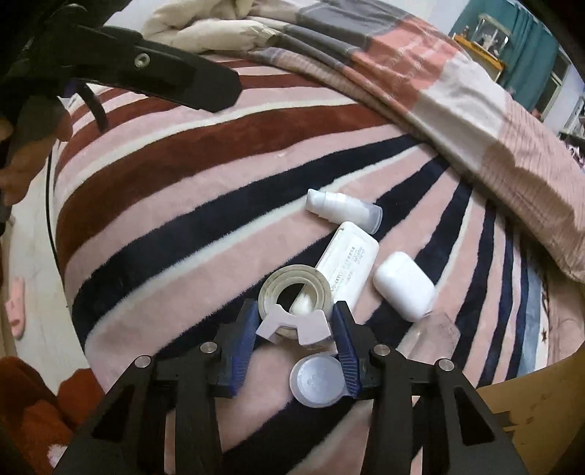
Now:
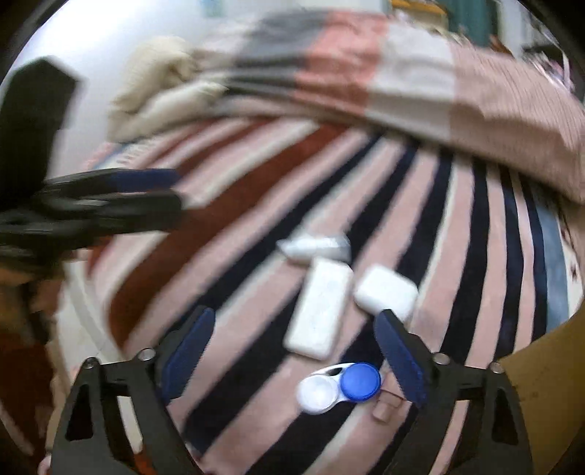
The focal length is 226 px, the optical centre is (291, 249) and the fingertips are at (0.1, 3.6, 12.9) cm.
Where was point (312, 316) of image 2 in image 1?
[333, 277]
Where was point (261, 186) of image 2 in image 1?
[291, 133]
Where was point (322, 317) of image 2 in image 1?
[342, 283]
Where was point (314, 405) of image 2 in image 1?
[311, 395]
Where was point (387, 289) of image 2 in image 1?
[410, 279]
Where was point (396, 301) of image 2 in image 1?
[416, 295]
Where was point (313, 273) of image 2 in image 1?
[341, 232]
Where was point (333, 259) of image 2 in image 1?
[363, 226]
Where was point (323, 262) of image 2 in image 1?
[352, 225]
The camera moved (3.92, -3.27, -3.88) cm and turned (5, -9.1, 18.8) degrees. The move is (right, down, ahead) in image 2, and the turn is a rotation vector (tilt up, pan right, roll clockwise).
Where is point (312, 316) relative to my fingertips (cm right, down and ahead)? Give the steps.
Same point in image 1: (333, 277)
Lens distortion: small
Without the rotation = (333, 277) rotated by (-5, 9.1, -18.8) degrees = (382, 277)
Disparity in x = 382 - 312 = 70 px
Pixels from centre = 382 - 291 = 91 px
Depth = (focal length * move right - pixels from centre * move ahead) / disparity = (226 * 3.92 - 91 * (-3.88)) / 70 = (885.92 - (-353.08)) / 70 = 1239 / 70 = 17.7 cm
Right of the camera ≈ 1.7 cm
Down from the camera ≈ 5.4 cm
Offset = (right, down, depth) - fingertips = (1.7, 5.4, 17.7) - (0.1, 3.6, 12.9) = (1.6, 1.8, 4.8) cm
Between the fingers? no
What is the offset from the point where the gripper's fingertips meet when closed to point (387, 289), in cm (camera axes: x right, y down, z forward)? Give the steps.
Same point in image 1: (410, 279)
Lens distortion: too large to triangulate
Depth by eye ≈ 17.6 cm
Right of the camera ≈ 8.1 cm
Down from the camera ≈ 3.4 cm
Offset = (right, down, depth) - fingertips = (8.1, 3.4, 17.6) - (0.1, 3.6, 12.9) = (8.0, -0.2, 4.7) cm
Between the fingers? no
